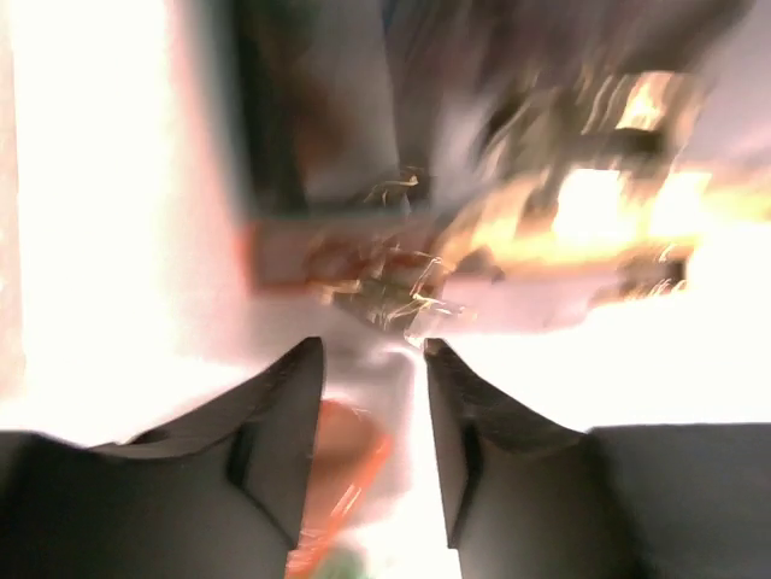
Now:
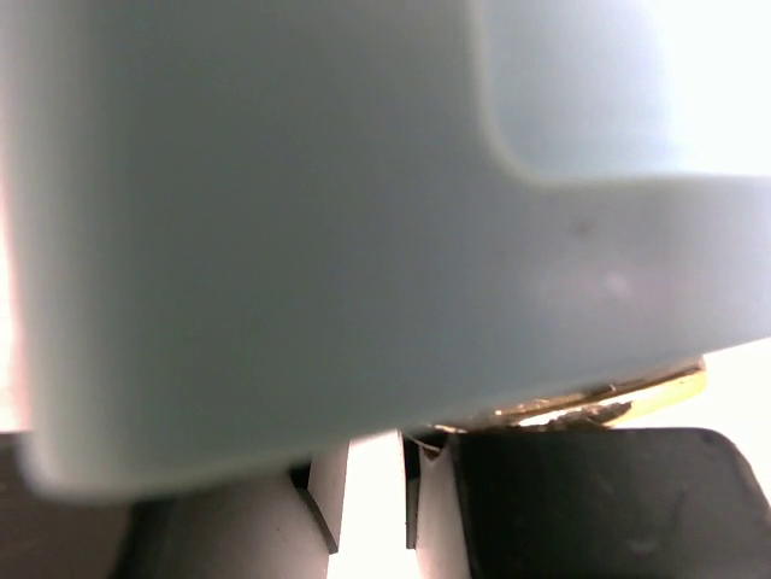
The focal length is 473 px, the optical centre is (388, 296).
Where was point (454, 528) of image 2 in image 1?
on the gripper
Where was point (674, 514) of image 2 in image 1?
on the gripper
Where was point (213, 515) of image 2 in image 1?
on the gripper
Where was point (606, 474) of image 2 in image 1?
on the gripper
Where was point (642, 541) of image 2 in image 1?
on the gripper
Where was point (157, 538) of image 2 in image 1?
on the gripper
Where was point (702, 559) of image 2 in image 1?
on the gripper
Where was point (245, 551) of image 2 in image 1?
on the gripper
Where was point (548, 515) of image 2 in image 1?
on the gripper
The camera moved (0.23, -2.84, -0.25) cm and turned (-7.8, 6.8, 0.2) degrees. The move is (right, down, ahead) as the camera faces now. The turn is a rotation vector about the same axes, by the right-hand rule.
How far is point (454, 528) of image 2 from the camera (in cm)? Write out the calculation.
Match in image 1: it moves with the camera, so can't triangulate
Estimated depth ≈ 3.3 cm
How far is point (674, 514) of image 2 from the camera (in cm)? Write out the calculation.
Match in image 1: it moves with the camera, so can't triangulate
Estimated depth ≈ 3.0 cm
